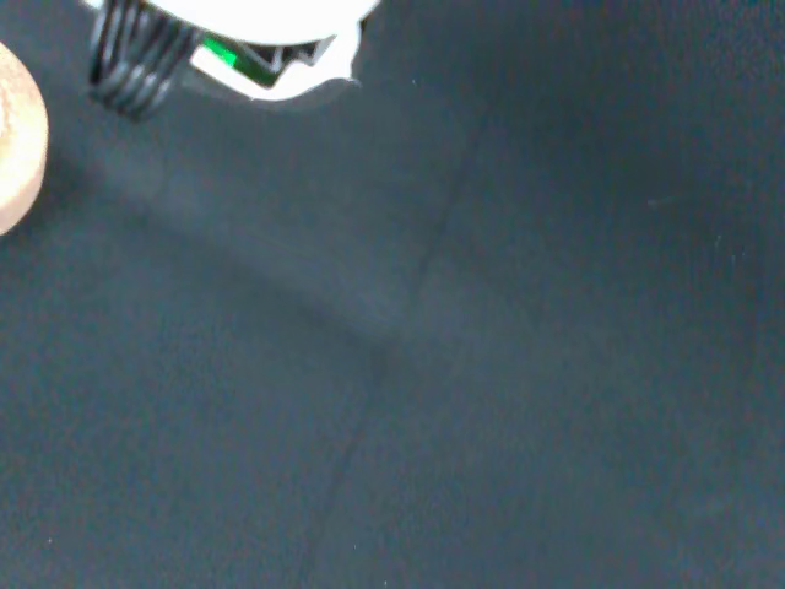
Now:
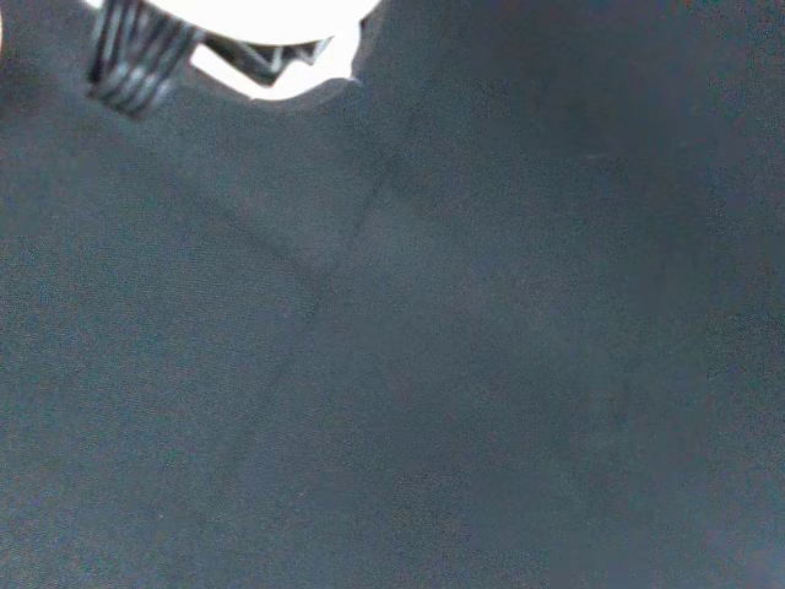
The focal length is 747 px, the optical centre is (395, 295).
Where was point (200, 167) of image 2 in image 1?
[250, 247]
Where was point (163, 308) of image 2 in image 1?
[222, 392]
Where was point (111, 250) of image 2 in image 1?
[165, 337]
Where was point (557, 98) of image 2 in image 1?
[608, 150]
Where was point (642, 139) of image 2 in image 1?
[704, 183]
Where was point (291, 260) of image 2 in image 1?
[350, 333]
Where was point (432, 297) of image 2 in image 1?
[503, 362]
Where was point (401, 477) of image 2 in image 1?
[494, 564]
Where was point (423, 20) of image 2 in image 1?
[460, 87]
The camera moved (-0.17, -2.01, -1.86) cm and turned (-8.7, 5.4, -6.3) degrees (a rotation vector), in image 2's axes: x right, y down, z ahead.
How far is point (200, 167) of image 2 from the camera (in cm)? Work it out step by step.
Same point in image 1: (250, 247)
Lens distortion: small
Without the rotation = (250, 247) rotated by (8.7, -5.4, 6.3) degrees = (184, 108)
Shift in y = 108 - 167 = -59 px
Pixels from centre = 108 - 295 = -187 px
Depth = (focal length × move down - pixels from centre × move ahead) / shift = (747 × (-2.01) - (-187) × (-1.86)) / (-59) = (-1501.47 - 347.82) / (-59) = -1849.29 / (-59) = 31.3 cm
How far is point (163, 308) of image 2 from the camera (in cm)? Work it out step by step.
Same point in image 1: (222, 392)
Lens distortion: small
Without the rotation = (222, 392) rotated by (8.7, -5.4, 6.3) degrees = (144, 255)
Shift in y = 255 - 308 = -53 px
Pixels from centre = 255 - 295 = -40 px
Depth = (focal length × move down - pixels from centre × move ahead) / shift = (747 × (-2.01) - (-40) × (-1.86)) / (-53) = (-1501.47 - 74.4) / (-53) = -1575.87 / (-53) = 29.7 cm
